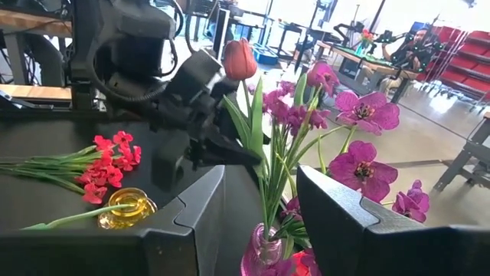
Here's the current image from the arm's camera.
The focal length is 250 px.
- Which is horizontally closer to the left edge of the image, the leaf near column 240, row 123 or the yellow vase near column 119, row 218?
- the yellow vase
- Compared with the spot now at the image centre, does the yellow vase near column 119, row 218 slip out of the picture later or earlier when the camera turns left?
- later
